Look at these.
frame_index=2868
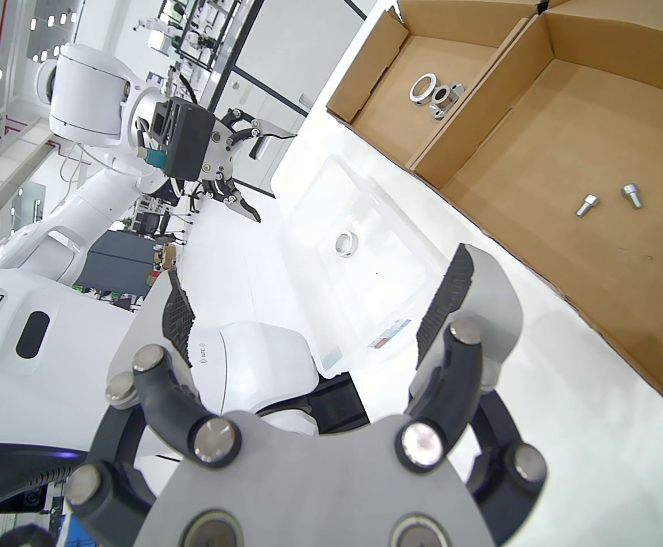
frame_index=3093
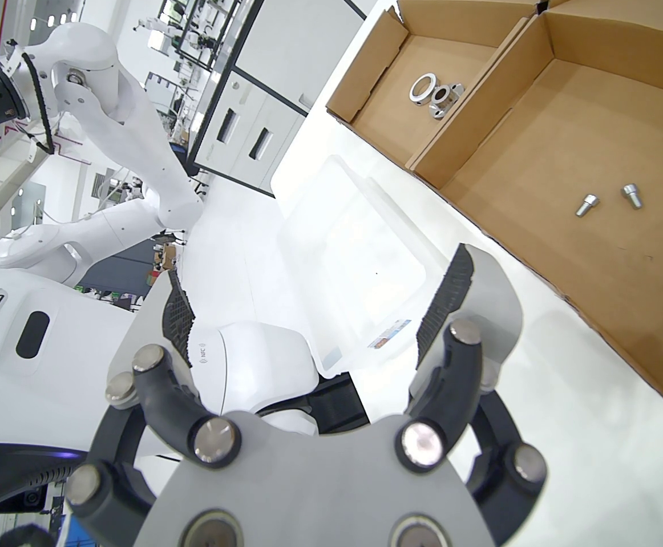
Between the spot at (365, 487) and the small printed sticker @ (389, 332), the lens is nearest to the spot at (365, 487).
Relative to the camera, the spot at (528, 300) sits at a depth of 28.3 cm.
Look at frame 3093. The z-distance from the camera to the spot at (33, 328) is 31.8 cm.
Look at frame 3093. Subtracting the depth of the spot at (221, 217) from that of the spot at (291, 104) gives -294.4 cm.
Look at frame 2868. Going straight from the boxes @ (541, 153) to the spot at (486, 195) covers 7.2 cm.
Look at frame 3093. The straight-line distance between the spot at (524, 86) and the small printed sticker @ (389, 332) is 34.7 cm.
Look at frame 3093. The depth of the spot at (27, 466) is 27.9 cm.
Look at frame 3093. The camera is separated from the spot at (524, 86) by 31.2 cm.
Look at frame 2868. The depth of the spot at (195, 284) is 408.4 cm.
